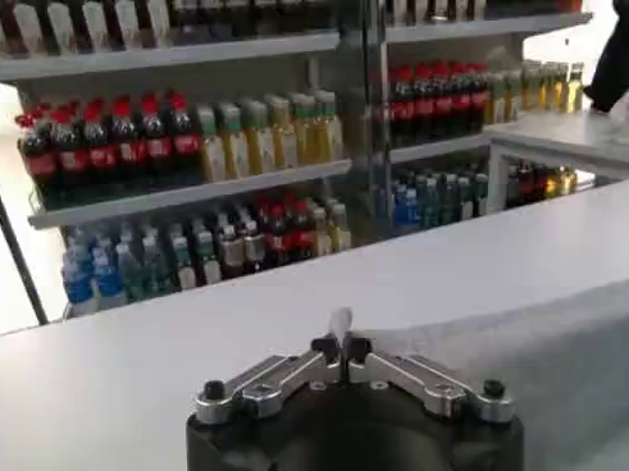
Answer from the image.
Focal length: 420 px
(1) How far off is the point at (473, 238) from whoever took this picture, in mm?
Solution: Maybe 540 mm.
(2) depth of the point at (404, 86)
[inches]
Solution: Its depth is about 52.6 in.
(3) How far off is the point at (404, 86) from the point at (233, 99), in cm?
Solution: Approximately 58.5 cm.
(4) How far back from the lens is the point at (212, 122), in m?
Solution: 1.166 m, roughly.
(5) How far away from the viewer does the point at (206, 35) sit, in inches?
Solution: Depth: 44.8 in.
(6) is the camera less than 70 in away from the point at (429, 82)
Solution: Yep
